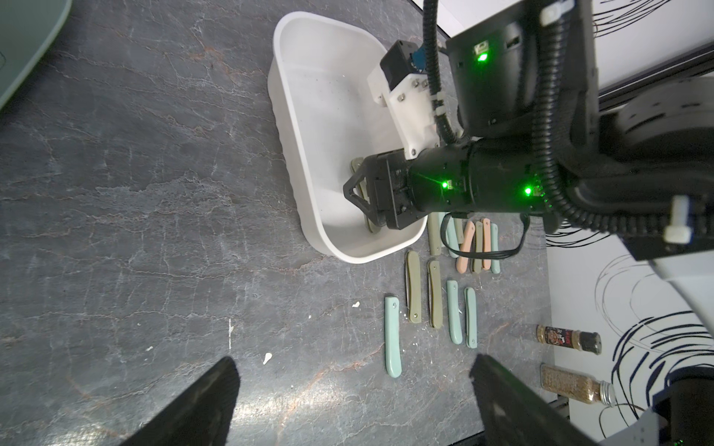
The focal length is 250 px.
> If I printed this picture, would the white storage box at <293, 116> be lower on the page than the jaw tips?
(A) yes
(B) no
B
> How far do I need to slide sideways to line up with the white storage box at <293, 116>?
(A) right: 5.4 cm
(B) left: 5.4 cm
B
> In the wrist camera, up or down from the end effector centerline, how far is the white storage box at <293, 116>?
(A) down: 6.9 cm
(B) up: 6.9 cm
B
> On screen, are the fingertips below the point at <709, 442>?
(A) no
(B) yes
A
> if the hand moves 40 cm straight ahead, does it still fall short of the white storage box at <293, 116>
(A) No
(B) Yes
A
